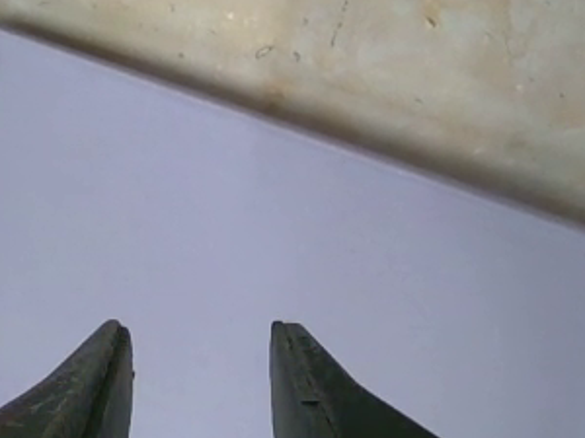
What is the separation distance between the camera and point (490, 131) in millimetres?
240

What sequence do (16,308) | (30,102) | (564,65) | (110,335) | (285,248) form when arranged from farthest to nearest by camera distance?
(16,308) → (30,102) → (285,248) → (564,65) → (110,335)

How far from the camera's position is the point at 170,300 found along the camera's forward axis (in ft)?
1.033

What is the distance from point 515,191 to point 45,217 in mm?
203

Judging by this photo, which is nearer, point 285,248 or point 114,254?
point 285,248

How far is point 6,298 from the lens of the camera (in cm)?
36.3

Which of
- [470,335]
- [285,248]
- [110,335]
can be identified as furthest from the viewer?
[285,248]

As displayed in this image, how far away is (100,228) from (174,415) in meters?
0.088

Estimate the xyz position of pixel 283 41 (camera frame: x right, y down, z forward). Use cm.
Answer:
(-0.3, -6.1, 26.3)

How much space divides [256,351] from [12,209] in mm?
135

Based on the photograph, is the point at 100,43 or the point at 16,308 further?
the point at 16,308

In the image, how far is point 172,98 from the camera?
287mm

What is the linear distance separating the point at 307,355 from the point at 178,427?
23.0 cm

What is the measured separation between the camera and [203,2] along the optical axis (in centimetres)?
27.3

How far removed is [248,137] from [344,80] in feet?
0.138

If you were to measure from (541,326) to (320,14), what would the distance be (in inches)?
4.81

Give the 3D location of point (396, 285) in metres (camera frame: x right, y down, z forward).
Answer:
(0.035, 0.023, 0.266)

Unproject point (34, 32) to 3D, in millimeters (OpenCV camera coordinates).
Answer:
(-108, -79, 313)

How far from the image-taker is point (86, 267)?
0.332m

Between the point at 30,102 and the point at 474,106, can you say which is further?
the point at 30,102

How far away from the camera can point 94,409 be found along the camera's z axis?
0.320ft

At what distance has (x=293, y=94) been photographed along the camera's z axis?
0.873ft

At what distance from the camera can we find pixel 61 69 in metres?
0.309
